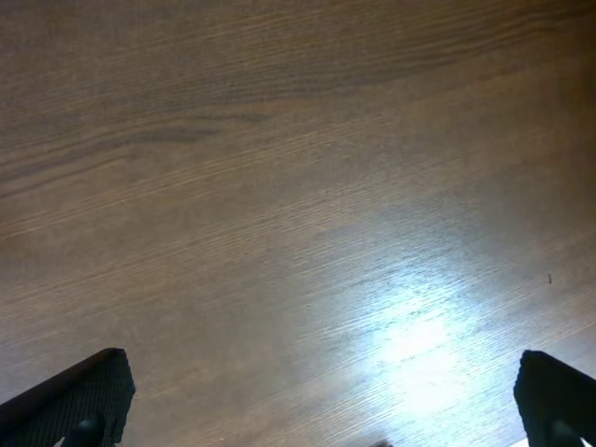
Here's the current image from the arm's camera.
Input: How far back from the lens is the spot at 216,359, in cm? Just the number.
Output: 33.3
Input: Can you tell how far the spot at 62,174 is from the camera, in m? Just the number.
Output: 0.294
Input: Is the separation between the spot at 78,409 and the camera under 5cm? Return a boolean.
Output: false
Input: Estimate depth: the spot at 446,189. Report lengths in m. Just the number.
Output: 0.345
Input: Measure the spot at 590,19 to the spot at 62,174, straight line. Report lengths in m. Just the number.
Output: 0.460
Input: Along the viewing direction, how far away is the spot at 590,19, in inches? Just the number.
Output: 13.6
